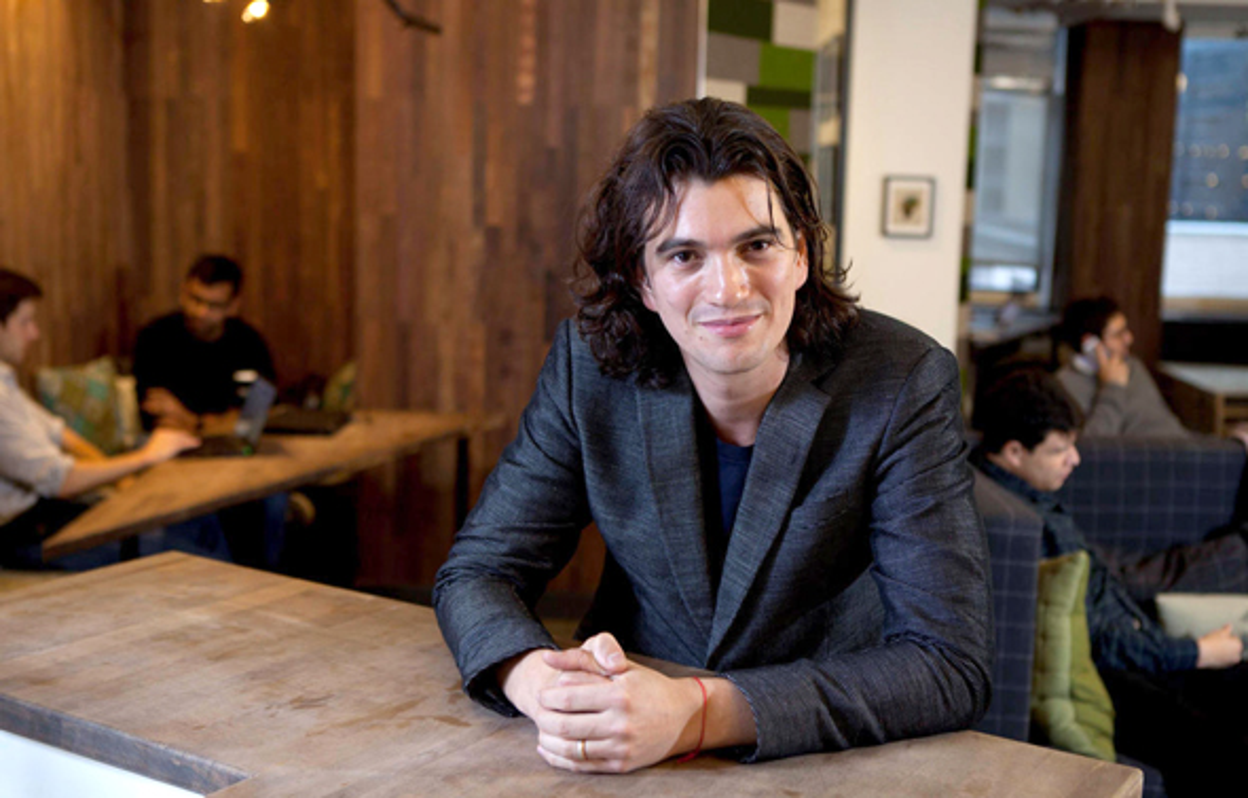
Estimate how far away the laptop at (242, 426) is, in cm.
385.4
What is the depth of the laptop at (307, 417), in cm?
420.7
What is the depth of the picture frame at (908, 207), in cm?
497.3
